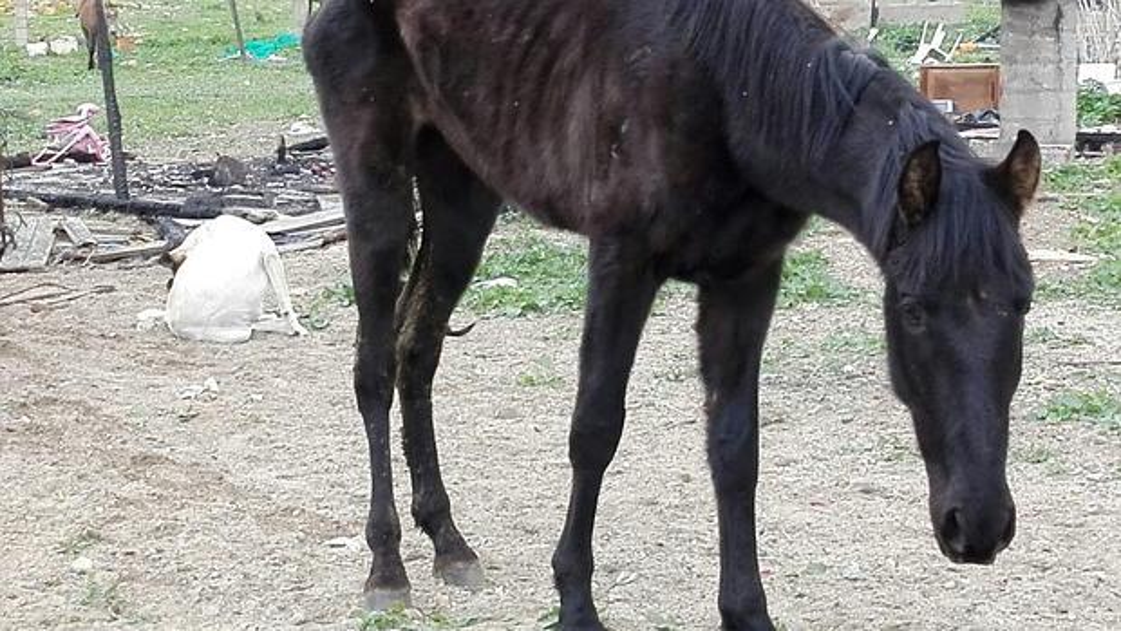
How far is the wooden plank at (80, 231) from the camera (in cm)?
1250.8
